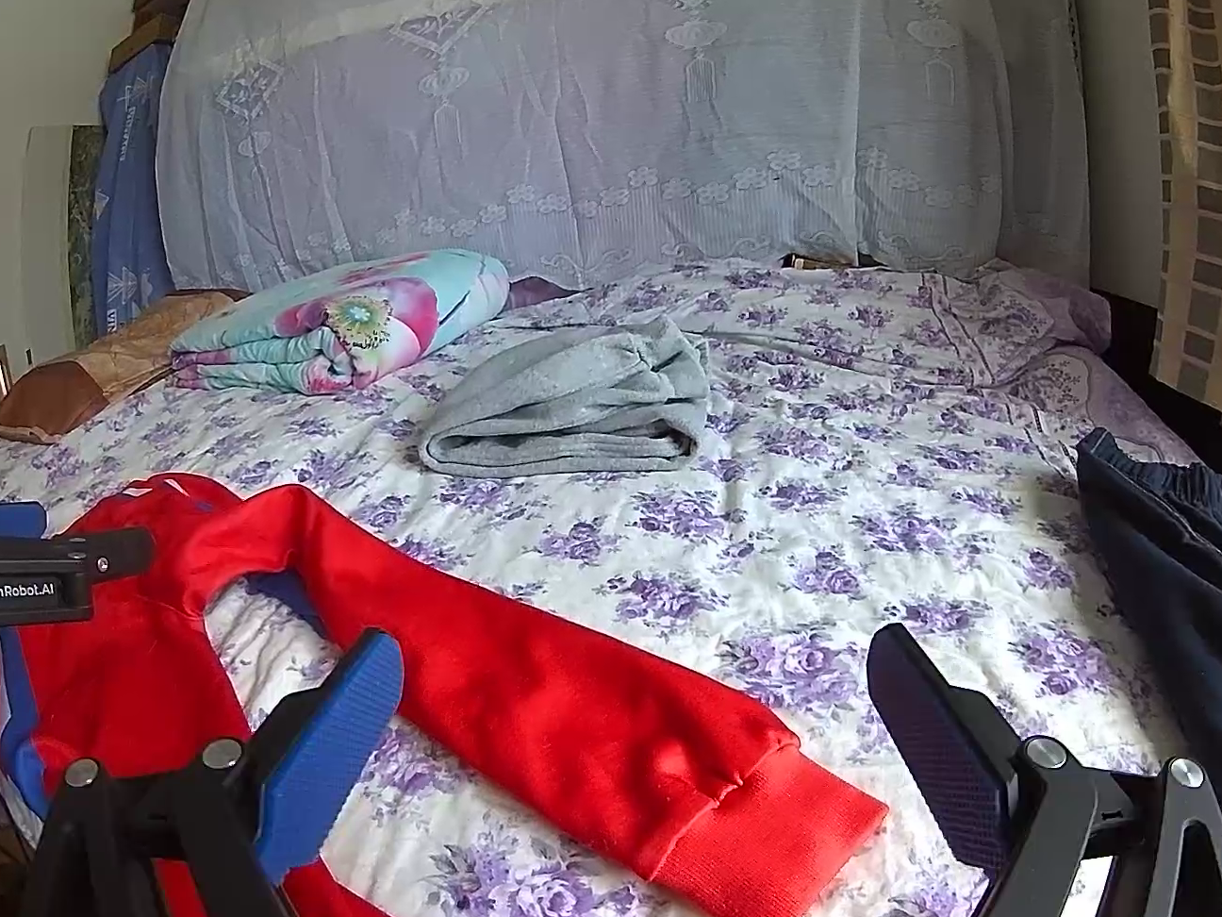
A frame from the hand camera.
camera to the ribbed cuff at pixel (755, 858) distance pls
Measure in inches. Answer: It's 6 inches away.
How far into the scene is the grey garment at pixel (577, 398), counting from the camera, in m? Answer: 0.46 metres or so.
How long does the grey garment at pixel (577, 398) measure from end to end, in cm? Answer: It's about 23 centimetres long.
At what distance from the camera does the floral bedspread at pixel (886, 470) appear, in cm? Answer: Close to 47 centimetres.
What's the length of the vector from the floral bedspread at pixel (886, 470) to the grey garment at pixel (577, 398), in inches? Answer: Best guess: 11 inches.
